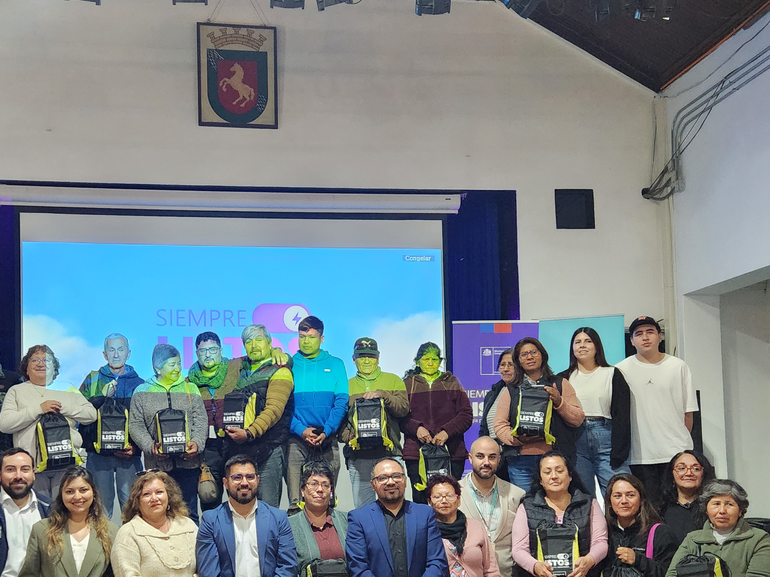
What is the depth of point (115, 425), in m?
5.825
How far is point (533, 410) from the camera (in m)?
5.395
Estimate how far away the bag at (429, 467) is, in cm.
635.0
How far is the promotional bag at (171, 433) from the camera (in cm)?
590.0
